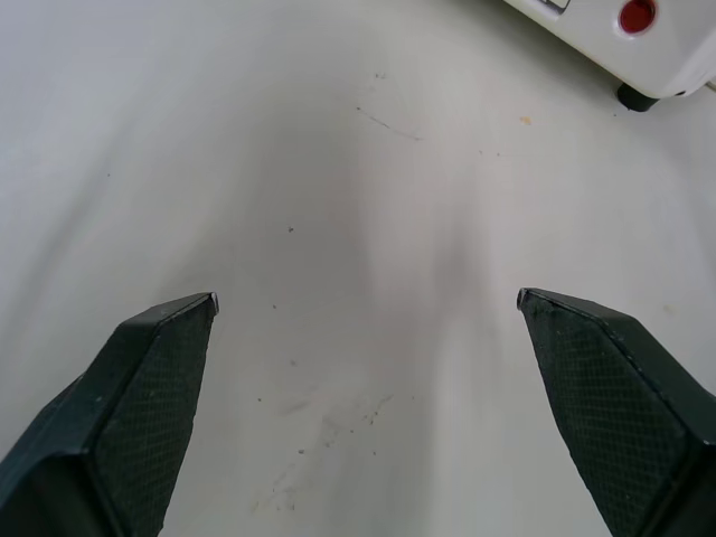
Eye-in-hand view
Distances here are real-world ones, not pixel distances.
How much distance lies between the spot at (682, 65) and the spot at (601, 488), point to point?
180 millimeters
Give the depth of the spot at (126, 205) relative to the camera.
127 millimeters
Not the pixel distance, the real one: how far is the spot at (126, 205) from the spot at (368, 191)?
77 millimeters
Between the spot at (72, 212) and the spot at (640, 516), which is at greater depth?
the spot at (72, 212)
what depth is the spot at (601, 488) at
71 millimeters
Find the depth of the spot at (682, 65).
173 millimeters
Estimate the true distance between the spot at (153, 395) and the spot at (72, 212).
80 millimeters
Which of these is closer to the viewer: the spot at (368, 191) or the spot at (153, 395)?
the spot at (153, 395)
